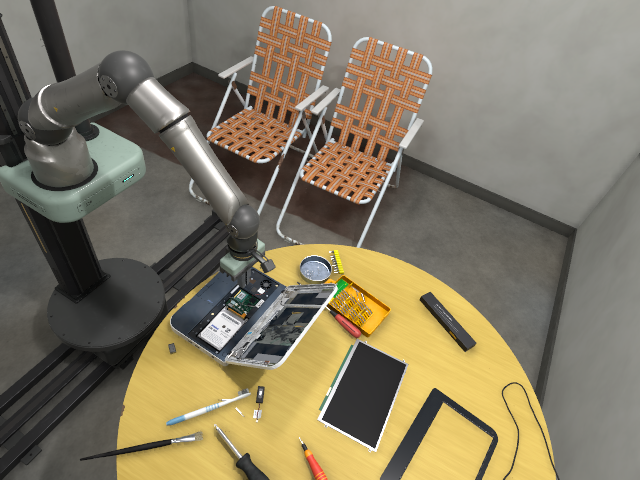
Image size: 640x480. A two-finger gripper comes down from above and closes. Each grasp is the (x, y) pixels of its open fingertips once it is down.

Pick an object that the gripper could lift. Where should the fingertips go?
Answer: [[159, 431], [159, 457]]

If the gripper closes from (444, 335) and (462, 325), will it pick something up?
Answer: Yes

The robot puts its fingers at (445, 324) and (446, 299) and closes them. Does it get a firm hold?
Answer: No

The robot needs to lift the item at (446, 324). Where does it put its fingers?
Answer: [[436, 328], [458, 318]]

